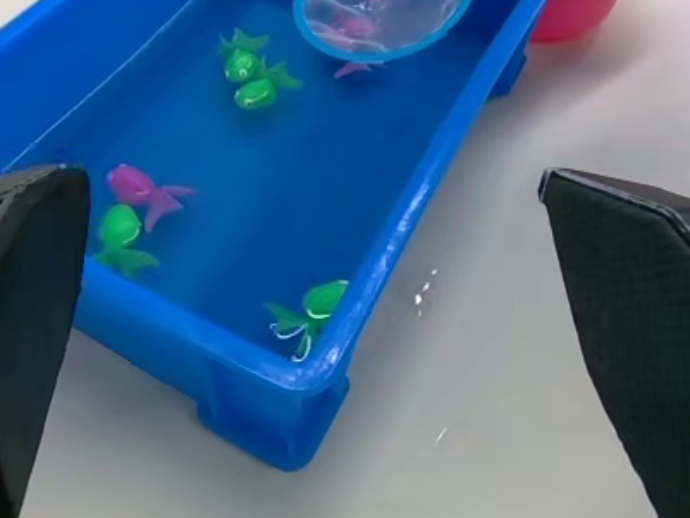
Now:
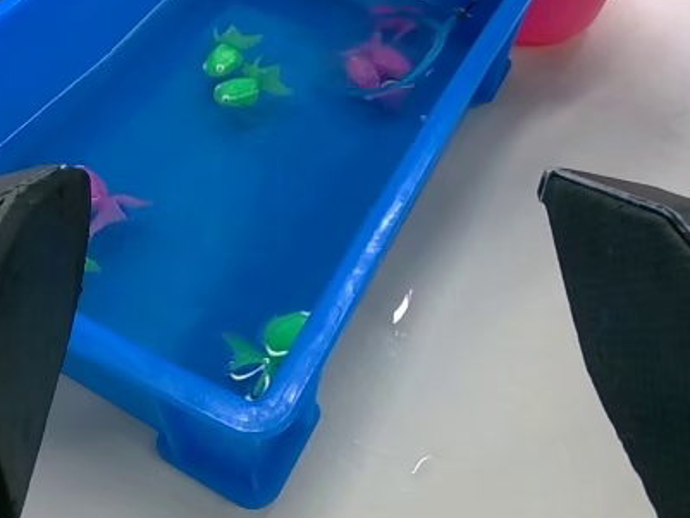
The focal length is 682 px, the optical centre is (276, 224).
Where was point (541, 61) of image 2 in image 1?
[555, 56]
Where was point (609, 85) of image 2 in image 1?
[621, 80]
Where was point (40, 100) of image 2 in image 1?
[80, 92]
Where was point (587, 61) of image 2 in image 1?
[599, 57]
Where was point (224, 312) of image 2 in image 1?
[258, 291]
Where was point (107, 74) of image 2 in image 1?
[142, 68]
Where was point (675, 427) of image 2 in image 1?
on the gripper
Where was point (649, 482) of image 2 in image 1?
on the gripper
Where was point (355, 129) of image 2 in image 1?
[378, 121]
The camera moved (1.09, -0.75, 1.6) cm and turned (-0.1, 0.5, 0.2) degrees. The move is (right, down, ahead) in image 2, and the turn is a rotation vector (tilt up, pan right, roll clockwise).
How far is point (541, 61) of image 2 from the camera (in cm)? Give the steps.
In image 1: (555, 56)
Lens distortion: small
Without the rotation = (555, 56) rotated by (0.1, -0.5, -0.2) degrees = (548, 54)
Parallax in x = 548 - 541 = 7 px, too small to triangulate
Depth ≈ 41.1 cm
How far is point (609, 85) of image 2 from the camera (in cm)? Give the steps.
In image 1: (621, 80)
Lens distortion: small
Without the rotation = (621, 80) rotated by (0.1, -0.5, -0.2) degrees = (613, 78)
Parallax in y = 78 - 85 = -7 px, too small to triangulate
Depth ≈ 40.3 cm
